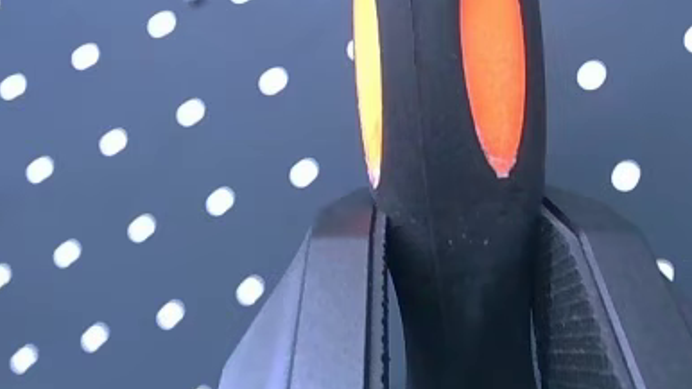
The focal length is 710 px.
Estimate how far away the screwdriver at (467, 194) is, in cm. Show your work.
Actual size ≈ 2.1 cm
Opposite edges: (374, 200), (543, 190)
Apparent size = √((543 − 374)² + (200 − 190)²) = 169 px
Depth = focal length × actual size / apparent size = 710 × 2.1 / 169 = 8.8 cm
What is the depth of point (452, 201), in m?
0.08
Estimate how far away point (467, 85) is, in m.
0.08
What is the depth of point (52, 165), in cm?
18.5
